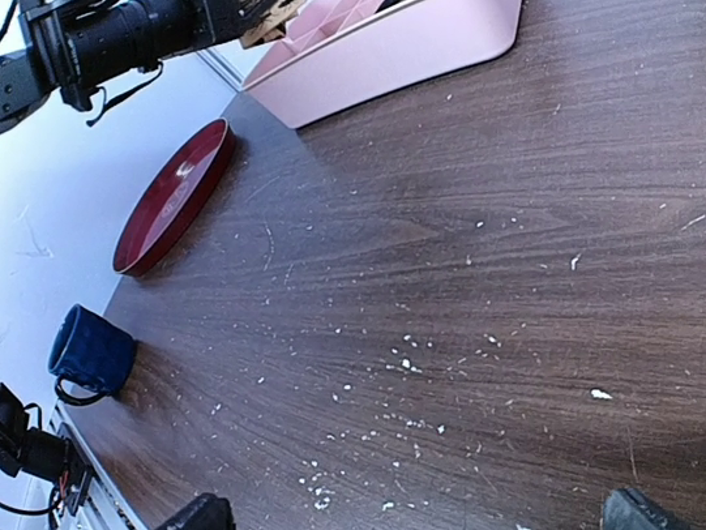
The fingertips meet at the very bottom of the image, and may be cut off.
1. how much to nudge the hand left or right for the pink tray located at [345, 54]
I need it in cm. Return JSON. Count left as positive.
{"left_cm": 6}
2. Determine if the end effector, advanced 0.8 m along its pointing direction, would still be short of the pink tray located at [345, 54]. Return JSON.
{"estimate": false}
